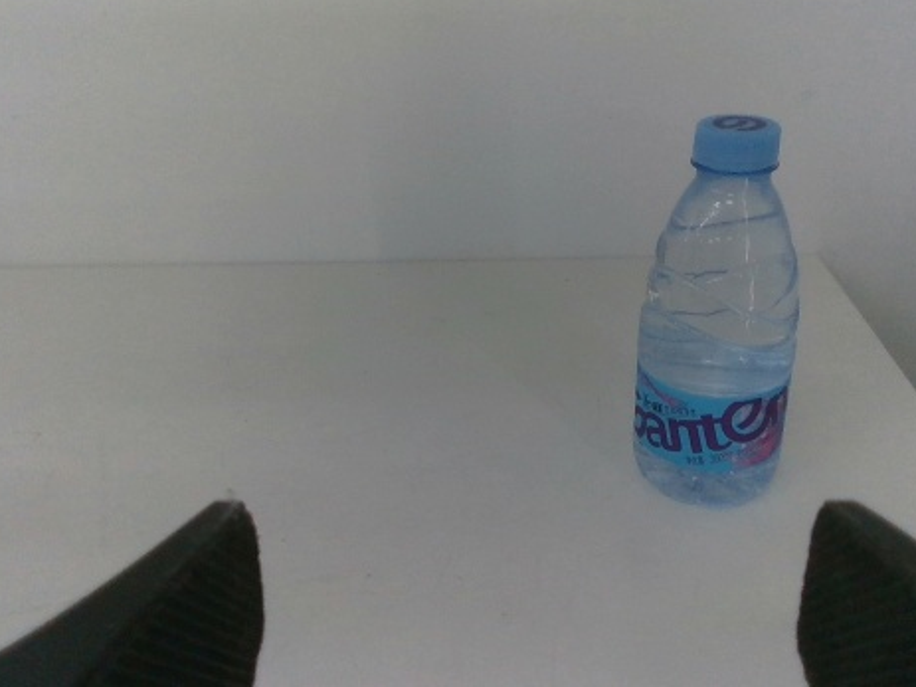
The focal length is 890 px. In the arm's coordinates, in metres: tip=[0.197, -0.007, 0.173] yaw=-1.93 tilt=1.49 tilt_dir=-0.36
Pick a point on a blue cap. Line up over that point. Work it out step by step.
Blue cap: pixel (736, 139)
Where the gripper would land: below the image
Offset right in the image ≈ 0.089 m
Offset up in the image ≈ 0.243 m
Image right, in the arm's axes = (cos(yaw), sin(yaw)) = (cos(-1.93), sin(-1.93)) = (-0.352, -0.936)
Image up, in the arm's axes = (-sin(yaw), cos(yaw)) = (0.936, -0.352)
Move = offset right * image right + offset up * image up = 0.089 * (-0.352, -0.936) + 0.243 * (0.936, -0.352) = (0.196, -0.169) m
Goal = tip + move = (0.197, -0.007) + (0.196, -0.169) = (0.393, -0.176) m
Length of the move = sqrt(0.196^2 + (-0.169)^2) = 0.259 m
Lined up already (within 0.02 m)? 0.259 >= 0.02, so no
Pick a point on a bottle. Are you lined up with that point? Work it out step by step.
Bottle: pixel (719, 307)
Where the gripper would land: below the image
Offset right in the image ≈ 0.087 m
Offset up in the image ≈ 0.240 m
Image right, in the arm's axes = (cos(yaw), sin(yaw)) = (cos(-1.93), sin(-1.93)) = (-0.352, -0.936)
Image up, in the arm's axes = (-sin(yaw), cos(yaw)) = (0.936, -0.352)
Move = offset right * image right + offset up * image up = 0.087 * (-0.352, -0.936) + 0.240 * (0.936, -0.352) = (0.194, -0.166) m
Goal = tip + move = (0.197, -0.007) + (0.194, -0.166) = (0.391, -0.173) m
Length of the move = sqrt(0.194^2 + (-0.166)^2) = 0.255 m
Lined up (within 0.02 m)? 0.255 >= 0.02, so no
